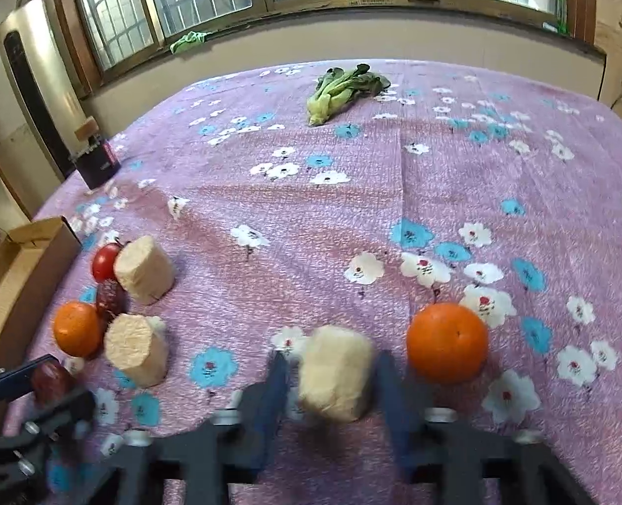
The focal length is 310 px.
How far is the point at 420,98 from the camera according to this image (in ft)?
1.052

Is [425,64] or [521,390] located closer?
[521,390]

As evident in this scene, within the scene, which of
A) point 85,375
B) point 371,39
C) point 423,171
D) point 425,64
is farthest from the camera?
point 371,39

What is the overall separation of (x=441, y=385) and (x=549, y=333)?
65mm

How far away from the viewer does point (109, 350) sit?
12.6 centimetres

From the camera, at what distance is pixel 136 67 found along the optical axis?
1.251 m

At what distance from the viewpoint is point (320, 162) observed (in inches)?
9.52

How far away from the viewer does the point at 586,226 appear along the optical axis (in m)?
0.150

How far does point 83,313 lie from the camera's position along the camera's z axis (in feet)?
0.484

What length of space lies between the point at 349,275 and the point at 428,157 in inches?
5.34

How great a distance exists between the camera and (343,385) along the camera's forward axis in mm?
100

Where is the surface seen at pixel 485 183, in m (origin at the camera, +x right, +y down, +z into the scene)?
(0.127, -0.054, 0.194)

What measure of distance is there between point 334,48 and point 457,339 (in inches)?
48.77

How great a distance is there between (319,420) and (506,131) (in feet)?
1.014

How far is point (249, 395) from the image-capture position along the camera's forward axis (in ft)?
0.288

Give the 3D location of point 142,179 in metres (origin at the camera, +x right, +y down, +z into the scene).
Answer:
(-0.192, -0.087, 0.303)

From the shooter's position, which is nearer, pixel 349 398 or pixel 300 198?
pixel 349 398

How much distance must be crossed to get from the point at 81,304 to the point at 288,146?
8.54 inches

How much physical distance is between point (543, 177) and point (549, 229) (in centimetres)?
6.9

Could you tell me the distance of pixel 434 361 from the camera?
0.103 metres

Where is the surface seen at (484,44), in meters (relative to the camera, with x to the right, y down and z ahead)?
(0.607, -0.789, 0.786)

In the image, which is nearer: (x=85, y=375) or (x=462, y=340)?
(x=462, y=340)

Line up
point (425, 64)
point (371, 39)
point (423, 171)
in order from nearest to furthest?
1. point (423, 171)
2. point (425, 64)
3. point (371, 39)
